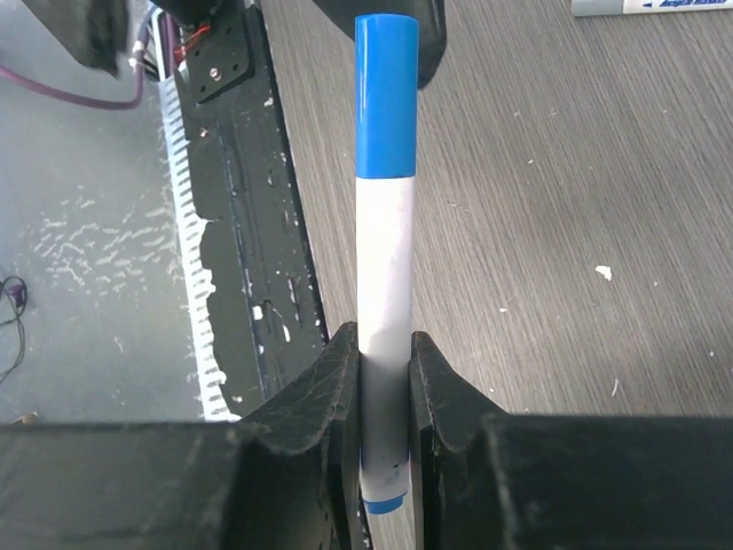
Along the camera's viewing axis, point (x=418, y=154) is 348 millimetres out.
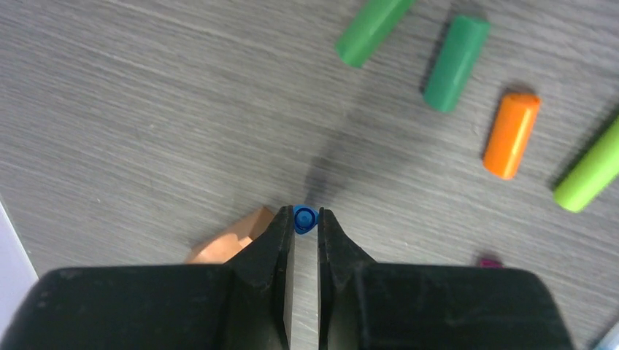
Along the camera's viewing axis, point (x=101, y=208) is 210 millimetres out.
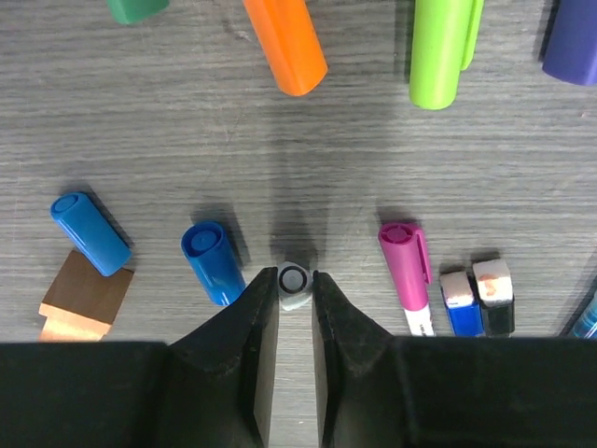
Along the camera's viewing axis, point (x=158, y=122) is 112 millimetres out.
